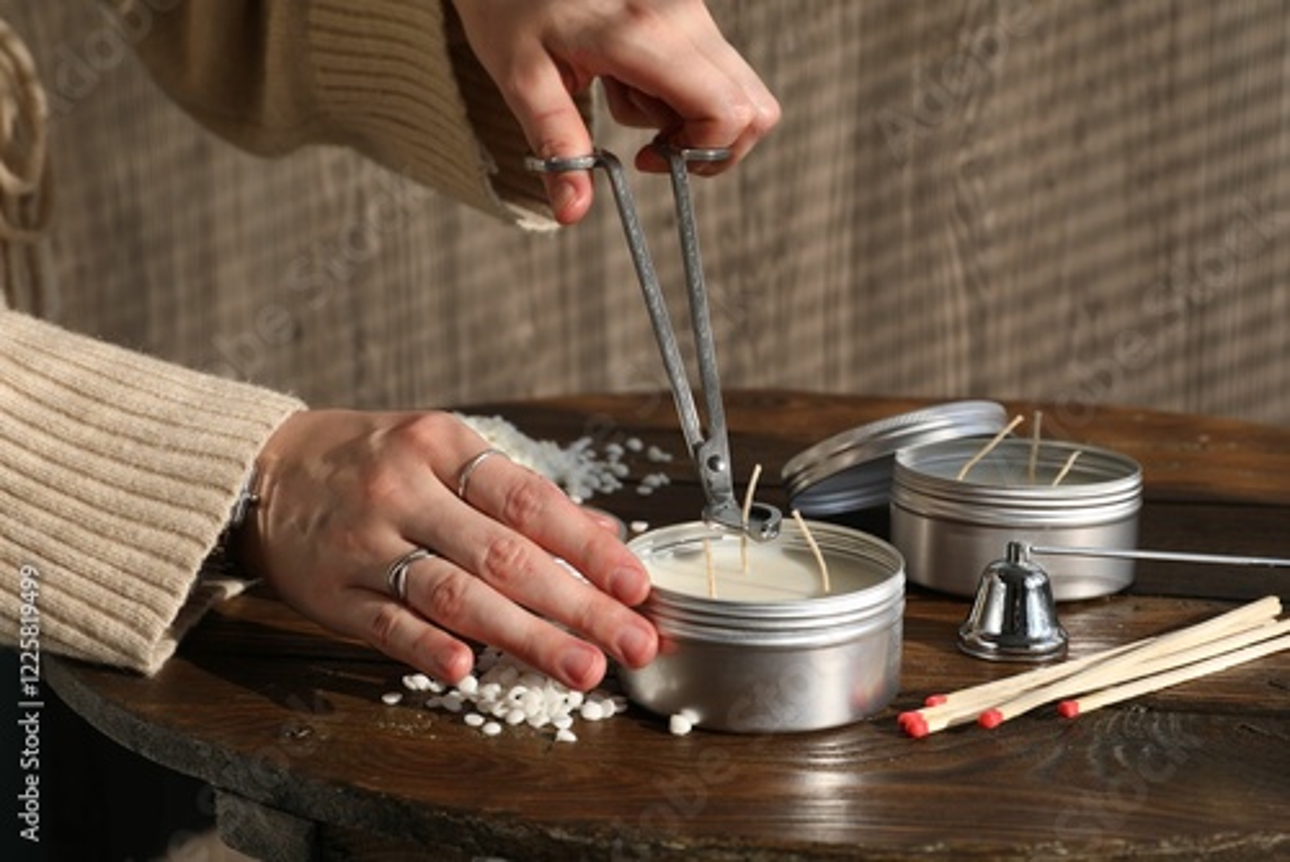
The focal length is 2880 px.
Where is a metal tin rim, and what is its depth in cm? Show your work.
Position in the image: (783, 612)
Endpoints: (651, 594), (904, 587)
Apparent size = sqrt((904 - 651)^2 + (594 - 587)^2) = 253 px
Actual size: about 7.5 cm
Distance from the camera = focal length * actual size / apparent size = 2880 * 7.5 / 253 = 85.4 cm
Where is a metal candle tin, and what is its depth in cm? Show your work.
Position in the image: (772, 631)
Endpoints: (620, 669), (899, 623)
Apparent size = sqrt((899 - 620)^2 + (669 - 623)^2) = 283 px
Actual size: about 8.4 cm
Distance from the camera = focal length * actual size / apparent size = 2880 * 8.4 / 283 = 85.5 cm
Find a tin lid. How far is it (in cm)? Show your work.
Position in the image: (875, 455)
Endpoints: (790, 494), (997, 403)
Apparent size = sqrt((997 - 790)^2 + (494 - 403)^2) = 226 px
Actual size: about 8.2 cm
Distance from the camera = focal length * actual size / apparent size = 2880 * 8.2 / 226 = 104.5 cm
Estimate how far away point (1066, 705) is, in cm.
87.5
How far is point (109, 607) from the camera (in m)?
0.92
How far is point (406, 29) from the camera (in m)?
1.13
